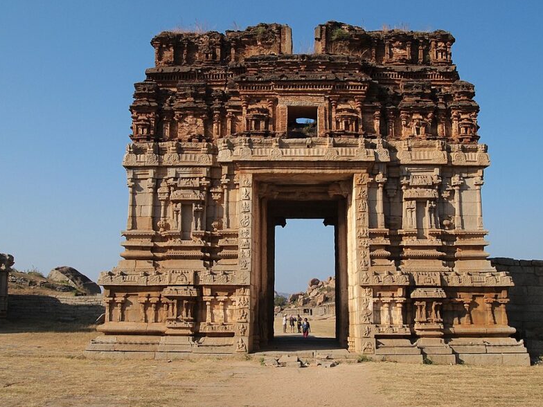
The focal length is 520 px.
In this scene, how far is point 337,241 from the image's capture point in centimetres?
1997

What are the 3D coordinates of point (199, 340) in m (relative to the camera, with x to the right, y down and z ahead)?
(-2.04, 3.90, 14.89)

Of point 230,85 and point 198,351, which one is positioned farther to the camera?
point 230,85

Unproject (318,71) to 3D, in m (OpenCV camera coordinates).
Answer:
(1.56, -4.38, 17.27)

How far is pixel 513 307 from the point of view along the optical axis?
17496 millimetres

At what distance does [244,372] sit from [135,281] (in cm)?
453

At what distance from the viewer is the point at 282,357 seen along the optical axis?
1421 cm

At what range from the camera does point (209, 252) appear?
1604 centimetres

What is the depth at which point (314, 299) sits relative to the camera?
172ft

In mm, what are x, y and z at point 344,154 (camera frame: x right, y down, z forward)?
(2210, -1497, 15641)

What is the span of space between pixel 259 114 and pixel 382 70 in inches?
186

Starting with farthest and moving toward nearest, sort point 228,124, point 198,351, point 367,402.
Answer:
point 228,124
point 198,351
point 367,402

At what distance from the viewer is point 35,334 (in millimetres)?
22792

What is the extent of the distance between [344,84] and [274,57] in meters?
2.52

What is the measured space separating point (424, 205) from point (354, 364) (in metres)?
5.37

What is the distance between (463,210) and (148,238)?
980 centimetres

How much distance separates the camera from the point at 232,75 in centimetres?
1782

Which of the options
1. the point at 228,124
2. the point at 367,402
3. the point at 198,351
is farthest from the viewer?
the point at 228,124

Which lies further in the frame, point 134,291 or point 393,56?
point 393,56

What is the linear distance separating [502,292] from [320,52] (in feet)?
32.5

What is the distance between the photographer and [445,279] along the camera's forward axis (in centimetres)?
1466

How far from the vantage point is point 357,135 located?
1652 cm
